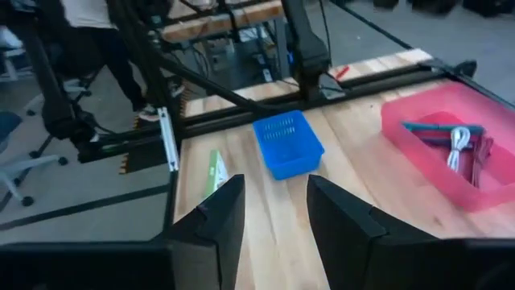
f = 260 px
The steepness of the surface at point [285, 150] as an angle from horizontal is 1 degree.
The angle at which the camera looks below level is 42 degrees.
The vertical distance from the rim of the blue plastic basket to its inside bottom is 53 mm.
